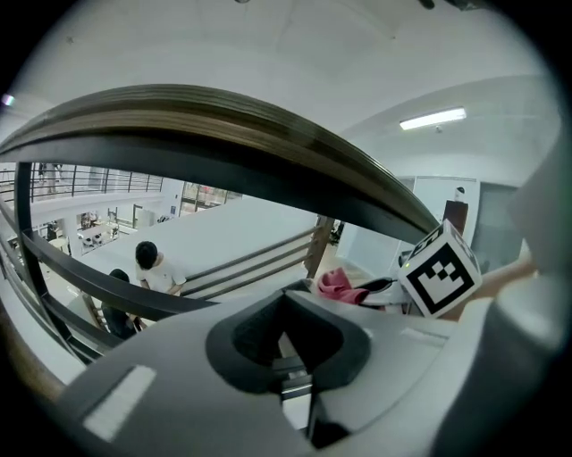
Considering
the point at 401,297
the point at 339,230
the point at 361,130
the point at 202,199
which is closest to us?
the point at 401,297

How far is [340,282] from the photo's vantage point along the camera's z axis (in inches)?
7.73

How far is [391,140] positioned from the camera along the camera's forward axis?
2.359m

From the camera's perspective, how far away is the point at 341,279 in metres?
0.198

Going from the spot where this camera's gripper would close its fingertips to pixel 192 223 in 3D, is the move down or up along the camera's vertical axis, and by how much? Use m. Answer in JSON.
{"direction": "up", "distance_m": 0.096}

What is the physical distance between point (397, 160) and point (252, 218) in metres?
3.255

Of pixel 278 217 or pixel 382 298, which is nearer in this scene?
pixel 382 298

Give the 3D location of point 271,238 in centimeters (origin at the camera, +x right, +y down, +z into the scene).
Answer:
(-14.0, 13.2, 155.9)

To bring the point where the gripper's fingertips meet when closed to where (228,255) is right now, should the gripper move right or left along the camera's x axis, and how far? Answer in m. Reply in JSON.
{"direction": "left", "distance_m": 0.636}

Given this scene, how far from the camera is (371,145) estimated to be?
9.040 ft

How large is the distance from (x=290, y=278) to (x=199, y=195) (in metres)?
6.618

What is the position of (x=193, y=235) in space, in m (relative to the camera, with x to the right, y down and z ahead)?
(-0.991, 0.086, 1.331)

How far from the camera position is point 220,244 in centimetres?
142.2

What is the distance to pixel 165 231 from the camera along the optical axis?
123.4 cm

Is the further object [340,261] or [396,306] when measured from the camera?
[340,261]

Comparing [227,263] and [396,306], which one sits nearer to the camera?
[396,306]

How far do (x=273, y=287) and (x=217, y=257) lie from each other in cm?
79.3

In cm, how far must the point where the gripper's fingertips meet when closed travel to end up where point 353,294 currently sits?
11.0

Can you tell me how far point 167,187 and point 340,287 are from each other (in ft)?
26.098

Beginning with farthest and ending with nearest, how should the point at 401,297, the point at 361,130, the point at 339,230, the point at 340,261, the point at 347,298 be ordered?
the point at 339,230
the point at 340,261
the point at 361,130
the point at 347,298
the point at 401,297

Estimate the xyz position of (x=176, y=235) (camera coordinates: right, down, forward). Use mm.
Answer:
(-1190, 87, 1276)

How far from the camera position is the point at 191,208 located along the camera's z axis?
240.38 inches

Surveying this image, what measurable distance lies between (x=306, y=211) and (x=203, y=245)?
1.260 m

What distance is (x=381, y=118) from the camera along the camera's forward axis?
3.097 feet

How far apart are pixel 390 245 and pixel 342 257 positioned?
1.171m

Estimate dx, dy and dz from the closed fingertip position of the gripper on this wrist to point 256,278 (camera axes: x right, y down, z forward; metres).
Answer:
(-0.333, 0.587, 1.484)

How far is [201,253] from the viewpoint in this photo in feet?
4.544
